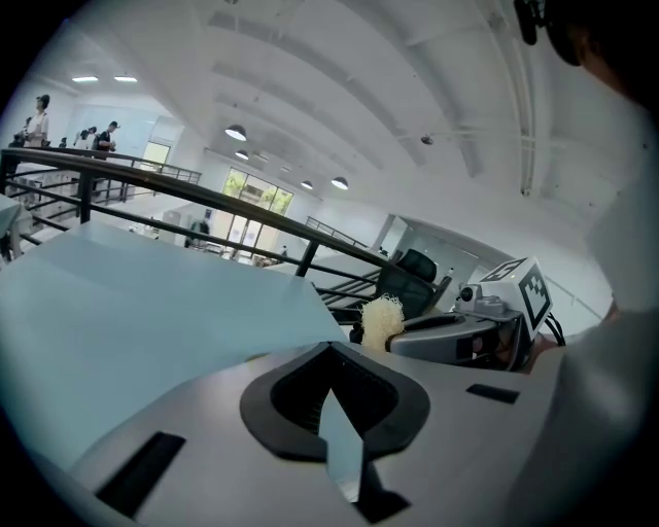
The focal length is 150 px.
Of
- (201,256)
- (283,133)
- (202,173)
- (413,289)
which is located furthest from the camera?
(202,173)

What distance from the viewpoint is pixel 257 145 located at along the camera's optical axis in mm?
5177

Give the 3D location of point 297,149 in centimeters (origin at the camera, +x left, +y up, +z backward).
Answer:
(115.5, 441.9, -511.9)

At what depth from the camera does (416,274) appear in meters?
1.175

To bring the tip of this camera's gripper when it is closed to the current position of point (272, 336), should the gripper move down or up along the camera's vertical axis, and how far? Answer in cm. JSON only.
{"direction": "down", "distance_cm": 15.3}

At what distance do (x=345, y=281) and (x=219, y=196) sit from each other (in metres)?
2.964

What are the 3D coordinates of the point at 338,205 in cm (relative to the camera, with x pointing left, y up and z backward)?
(-45.8, 249.1, -625.4)

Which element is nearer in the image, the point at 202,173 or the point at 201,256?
the point at 201,256

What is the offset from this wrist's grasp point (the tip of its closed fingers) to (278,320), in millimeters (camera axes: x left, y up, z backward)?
(169, -132, -377)

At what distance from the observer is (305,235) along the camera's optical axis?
0.927m

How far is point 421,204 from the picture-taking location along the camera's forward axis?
353.3 cm

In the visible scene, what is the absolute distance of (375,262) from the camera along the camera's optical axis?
129.6 cm

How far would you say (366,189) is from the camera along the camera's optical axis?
17.035ft

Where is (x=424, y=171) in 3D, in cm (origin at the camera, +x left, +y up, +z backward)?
(-267.3, 257.2, -349.0)

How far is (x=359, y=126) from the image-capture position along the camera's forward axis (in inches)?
121.12

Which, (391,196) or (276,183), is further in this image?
(276,183)

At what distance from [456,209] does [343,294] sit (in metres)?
3.474

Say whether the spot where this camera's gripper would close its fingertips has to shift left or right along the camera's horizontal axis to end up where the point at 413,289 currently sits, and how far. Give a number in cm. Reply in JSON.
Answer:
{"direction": "right", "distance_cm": 68.9}

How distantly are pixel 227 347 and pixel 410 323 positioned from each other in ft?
1.265

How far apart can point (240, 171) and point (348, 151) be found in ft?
15.802

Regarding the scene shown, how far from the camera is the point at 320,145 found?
447.1 cm

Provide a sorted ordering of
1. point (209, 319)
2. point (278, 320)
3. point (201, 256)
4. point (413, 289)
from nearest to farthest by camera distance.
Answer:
point (209, 319) < point (278, 320) < point (201, 256) < point (413, 289)

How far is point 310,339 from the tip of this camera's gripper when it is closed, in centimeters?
41.3

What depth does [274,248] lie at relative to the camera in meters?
7.098

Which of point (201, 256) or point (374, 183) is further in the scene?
point (374, 183)

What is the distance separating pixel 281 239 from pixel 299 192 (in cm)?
232.1

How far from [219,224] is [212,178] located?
7.290 feet
